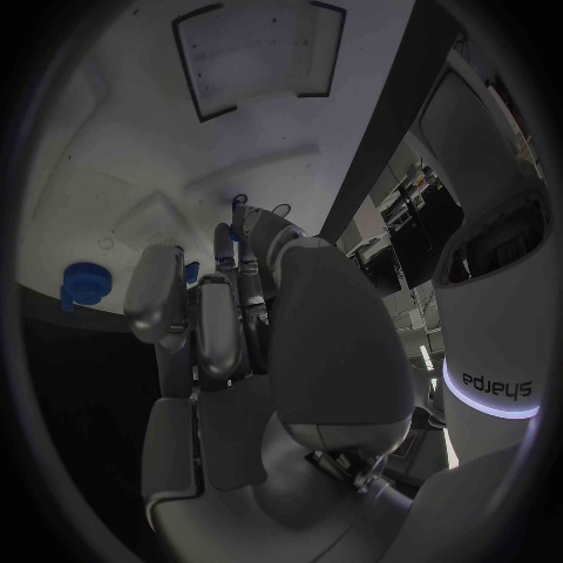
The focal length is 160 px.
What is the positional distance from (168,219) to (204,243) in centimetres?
5.0

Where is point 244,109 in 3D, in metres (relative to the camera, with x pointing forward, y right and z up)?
(0.069, -0.019, 0.079)

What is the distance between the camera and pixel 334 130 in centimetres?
10.1

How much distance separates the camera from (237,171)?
10.0cm

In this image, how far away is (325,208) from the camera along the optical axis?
204 millimetres

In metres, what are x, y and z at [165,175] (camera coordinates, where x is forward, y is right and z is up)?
(0.080, -0.073, 0.056)

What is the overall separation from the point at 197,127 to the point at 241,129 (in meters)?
0.027

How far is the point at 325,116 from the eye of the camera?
0.088 meters

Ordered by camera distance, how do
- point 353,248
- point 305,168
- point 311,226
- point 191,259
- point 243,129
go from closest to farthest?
point 243,129 → point 305,168 → point 191,259 → point 311,226 → point 353,248

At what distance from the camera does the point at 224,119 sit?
0.230 ft

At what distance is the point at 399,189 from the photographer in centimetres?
74.4

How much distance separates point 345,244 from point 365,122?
4.870ft

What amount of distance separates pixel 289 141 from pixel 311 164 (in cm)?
2.8

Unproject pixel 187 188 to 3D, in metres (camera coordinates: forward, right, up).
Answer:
(0.096, -0.066, 0.054)

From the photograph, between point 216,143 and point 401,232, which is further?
point 401,232

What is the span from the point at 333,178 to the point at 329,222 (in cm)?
9.9

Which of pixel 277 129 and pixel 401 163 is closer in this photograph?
pixel 277 129

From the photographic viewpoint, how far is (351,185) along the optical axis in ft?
0.596

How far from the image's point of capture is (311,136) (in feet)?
0.330

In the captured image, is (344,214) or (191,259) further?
(344,214)

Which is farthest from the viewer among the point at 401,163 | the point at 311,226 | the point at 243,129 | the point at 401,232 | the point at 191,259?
the point at 401,232

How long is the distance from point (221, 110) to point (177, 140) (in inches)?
1.41

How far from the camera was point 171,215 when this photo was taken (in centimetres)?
10.6
